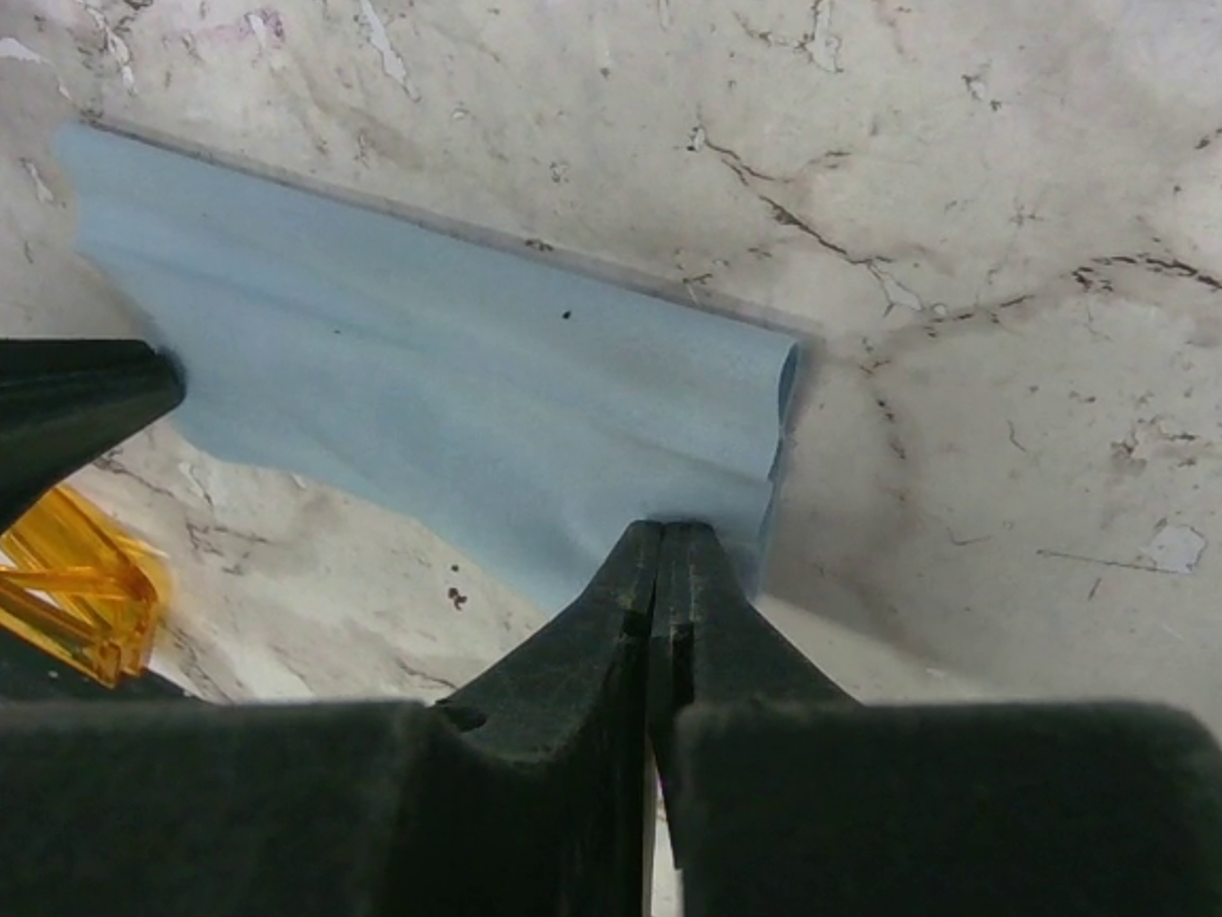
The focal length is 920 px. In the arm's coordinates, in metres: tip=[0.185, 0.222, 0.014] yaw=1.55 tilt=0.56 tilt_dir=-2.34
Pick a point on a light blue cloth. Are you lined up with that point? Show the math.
Light blue cloth: at (514, 400)
Spot straight below the gripper: (680, 528)
Offset right in the image ≈ -0.029 m
Offset up in the image ≈ 0.018 m
Image right, in the arm's axes = (cos(yaw), sin(yaw)) = (cos(1.55), sin(1.55)) = (0.021, 1.000)
Image up, in the arm's axes = (-sin(yaw), cos(yaw)) = (-1.000, 0.021)
Move = offset right × image right + offset up × image up = -0.029 × (0.021, 1.000) + 0.018 × (-1.000, 0.021) = (-0.019, -0.029) m
Target = tip + move = (0.185, 0.222) + (-0.019, -0.029) = (0.166, 0.193) m
Distance to move = √((-0.019)² + (-0.029)²) = 0.035 m
Lined up (within 0.02 m)? 0.035 ≥ 0.02, so no
